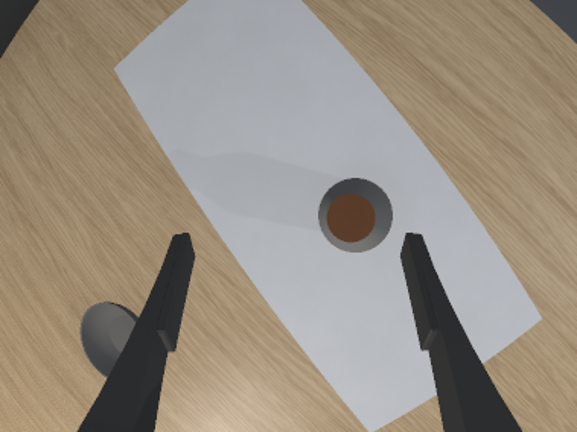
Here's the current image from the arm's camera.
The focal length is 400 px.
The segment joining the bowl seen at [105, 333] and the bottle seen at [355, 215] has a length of 405 mm.
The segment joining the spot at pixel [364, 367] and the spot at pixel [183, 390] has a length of 231 mm.
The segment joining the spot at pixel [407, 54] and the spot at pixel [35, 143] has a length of 524 mm.
